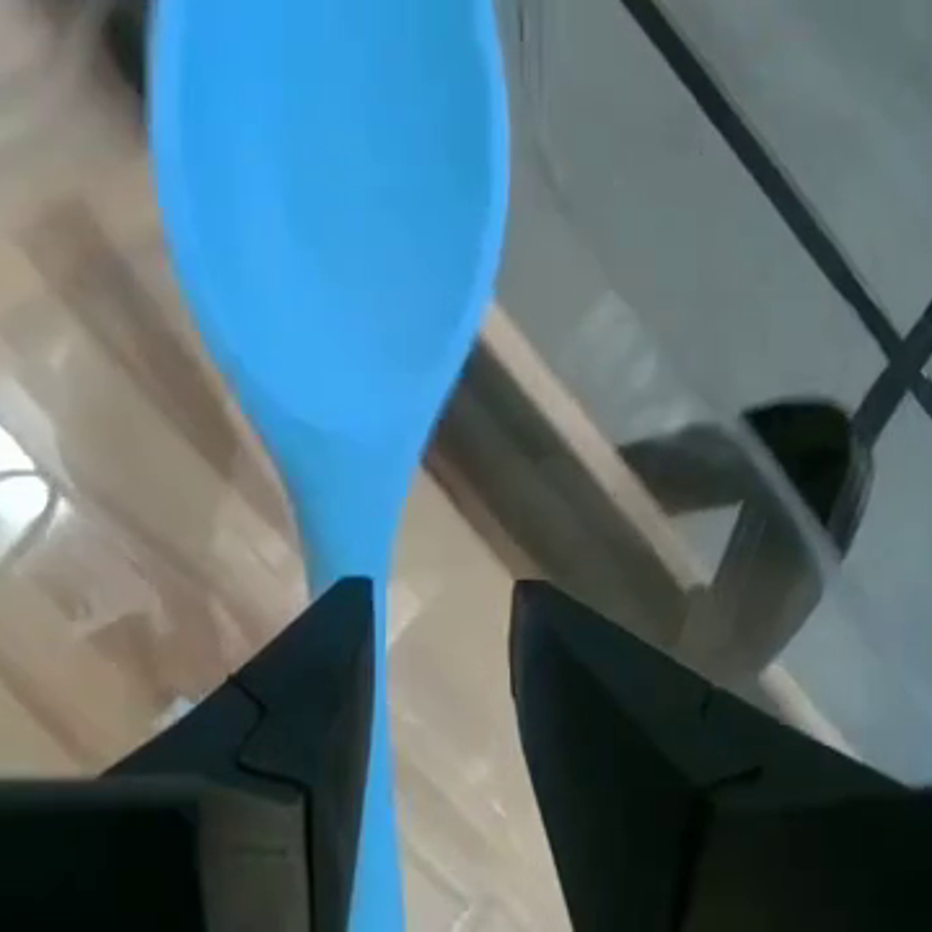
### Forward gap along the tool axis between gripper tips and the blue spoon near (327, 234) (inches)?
1.1 inches forward.

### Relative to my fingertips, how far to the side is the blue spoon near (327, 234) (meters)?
Maybe 0.016 meters left.

